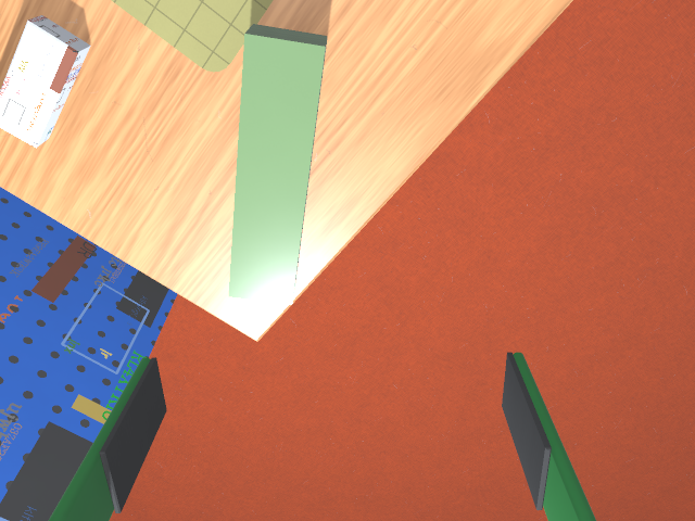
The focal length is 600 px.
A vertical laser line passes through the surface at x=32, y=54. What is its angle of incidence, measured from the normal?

0°

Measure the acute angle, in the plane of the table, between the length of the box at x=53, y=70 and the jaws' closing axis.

53°

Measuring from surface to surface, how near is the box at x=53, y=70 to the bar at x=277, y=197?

70 mm

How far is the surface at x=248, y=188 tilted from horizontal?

0°

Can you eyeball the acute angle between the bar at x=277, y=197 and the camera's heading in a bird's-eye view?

8°

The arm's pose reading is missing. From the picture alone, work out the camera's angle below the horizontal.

59°

